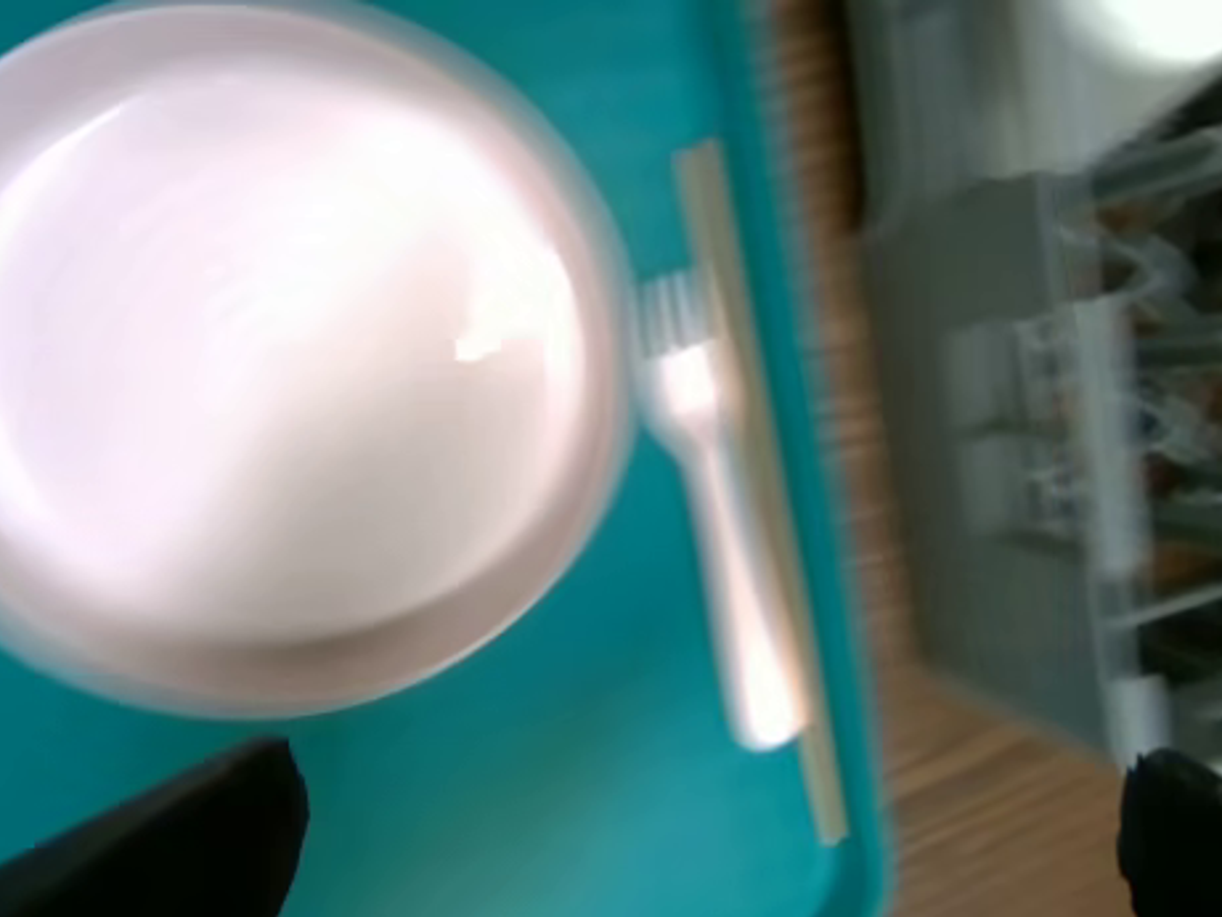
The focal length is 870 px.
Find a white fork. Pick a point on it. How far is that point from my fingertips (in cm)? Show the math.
Where the fingertips would meet: at (708, 784), depth: about 9.5 cm
White fork: at (693, 388), depth: about 27.4 cm
Forward = object depth - fingertip depth = 27.4 - 9.5 = 17.9 cm
Right of the fingertips: about -0.7 cm
Down from the fingertips: about -6.3 cm
Straight-line distance = sqrt(forward^2 + right^2 + down^2) = sqrt(17.9^2 + (-0.7)^2 + (-6.3)^2) = 19.0 cm
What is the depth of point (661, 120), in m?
0.27
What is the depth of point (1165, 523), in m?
0.31
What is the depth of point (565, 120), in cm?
26.0
